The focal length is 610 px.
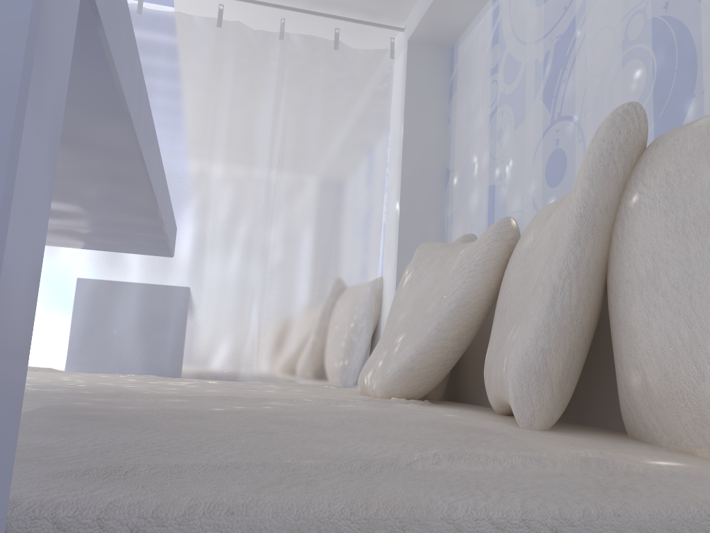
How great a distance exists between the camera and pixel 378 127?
8.67ft

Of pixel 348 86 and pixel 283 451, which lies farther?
pixel 348 86

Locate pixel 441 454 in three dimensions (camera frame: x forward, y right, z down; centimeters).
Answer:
(53, 7, 16)

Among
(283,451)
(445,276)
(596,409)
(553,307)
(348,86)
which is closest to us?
(283,451)

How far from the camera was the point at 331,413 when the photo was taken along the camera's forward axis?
0.90 metres

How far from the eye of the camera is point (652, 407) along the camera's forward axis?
31.0 inches

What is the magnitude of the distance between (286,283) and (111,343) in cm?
69

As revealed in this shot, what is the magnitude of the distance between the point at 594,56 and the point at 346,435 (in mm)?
1357

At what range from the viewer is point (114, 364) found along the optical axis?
7.43 feet

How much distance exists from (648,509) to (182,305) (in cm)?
214

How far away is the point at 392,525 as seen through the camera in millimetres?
363

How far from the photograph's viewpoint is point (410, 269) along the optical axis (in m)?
1.82

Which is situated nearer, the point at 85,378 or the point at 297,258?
the point at 85,378

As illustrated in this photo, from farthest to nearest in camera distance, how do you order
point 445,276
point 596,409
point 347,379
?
point 347,379, point 445,276, point 596,409

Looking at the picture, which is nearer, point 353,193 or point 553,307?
point 553,307

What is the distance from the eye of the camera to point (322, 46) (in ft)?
8.64

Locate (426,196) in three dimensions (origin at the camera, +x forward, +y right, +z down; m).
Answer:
(2.58, 0.30, -0.29)

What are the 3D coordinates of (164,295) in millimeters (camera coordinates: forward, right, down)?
(2356, -729, 110)

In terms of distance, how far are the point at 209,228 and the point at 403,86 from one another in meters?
1.03

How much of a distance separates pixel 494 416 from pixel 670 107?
30.5 inches

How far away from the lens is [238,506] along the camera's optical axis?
353 mm

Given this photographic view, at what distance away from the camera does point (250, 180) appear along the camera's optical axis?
98.3 inches

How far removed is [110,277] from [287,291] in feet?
2.18
